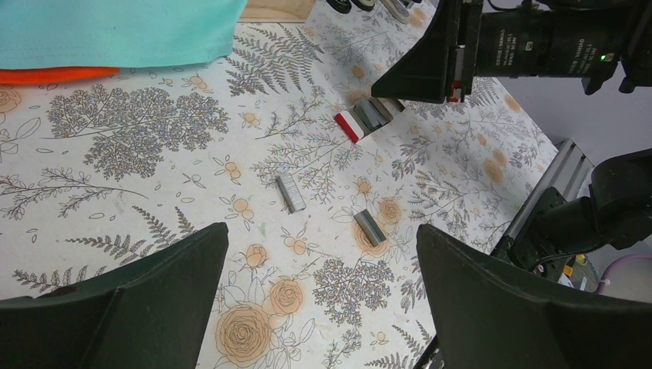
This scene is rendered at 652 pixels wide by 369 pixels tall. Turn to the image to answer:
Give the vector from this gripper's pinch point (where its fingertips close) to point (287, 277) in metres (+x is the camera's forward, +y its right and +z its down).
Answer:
(0.115, -0.030, 0.053)

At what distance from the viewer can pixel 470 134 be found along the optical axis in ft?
1.614

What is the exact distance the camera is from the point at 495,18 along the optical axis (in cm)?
28.4

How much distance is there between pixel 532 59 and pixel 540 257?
0.838 feet

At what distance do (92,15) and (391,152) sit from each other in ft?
0.998

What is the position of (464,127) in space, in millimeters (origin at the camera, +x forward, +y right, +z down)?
(493, 205, -90)

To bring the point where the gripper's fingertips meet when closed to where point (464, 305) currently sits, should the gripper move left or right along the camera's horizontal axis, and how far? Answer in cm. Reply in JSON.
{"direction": "right", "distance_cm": 4.4}

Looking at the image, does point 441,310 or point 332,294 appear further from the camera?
point 332,294

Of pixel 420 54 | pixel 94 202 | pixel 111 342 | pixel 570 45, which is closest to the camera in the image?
pixel 111 342

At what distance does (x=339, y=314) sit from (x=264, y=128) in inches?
7.21

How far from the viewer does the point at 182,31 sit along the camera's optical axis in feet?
0.965

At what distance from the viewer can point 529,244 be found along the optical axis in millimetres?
417

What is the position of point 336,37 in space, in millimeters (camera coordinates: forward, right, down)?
(447, 12, -205)

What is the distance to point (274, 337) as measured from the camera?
23.9 cm

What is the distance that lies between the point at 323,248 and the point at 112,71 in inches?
8.98

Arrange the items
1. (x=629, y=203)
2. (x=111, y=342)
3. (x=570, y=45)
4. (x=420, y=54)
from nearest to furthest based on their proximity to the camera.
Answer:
(x=111, y=342)
(x=570, y=45)
(x=420, y=54)
(x=629, y=203)

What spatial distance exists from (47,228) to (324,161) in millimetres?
223

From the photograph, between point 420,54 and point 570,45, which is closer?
point 570,45

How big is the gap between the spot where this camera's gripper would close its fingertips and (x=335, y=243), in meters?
0.153

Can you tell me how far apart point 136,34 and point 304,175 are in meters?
0.183

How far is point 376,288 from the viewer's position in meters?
0.297

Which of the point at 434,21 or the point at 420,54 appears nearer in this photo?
the point at 434,21

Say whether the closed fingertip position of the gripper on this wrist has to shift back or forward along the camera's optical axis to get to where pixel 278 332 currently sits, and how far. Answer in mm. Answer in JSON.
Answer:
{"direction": "forward", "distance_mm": 93}

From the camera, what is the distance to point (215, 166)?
0.279 m

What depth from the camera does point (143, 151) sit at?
0.256 m

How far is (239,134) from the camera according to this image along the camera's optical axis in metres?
0.305

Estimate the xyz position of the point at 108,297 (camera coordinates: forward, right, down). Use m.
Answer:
(0.069, -0.046, 0.023)
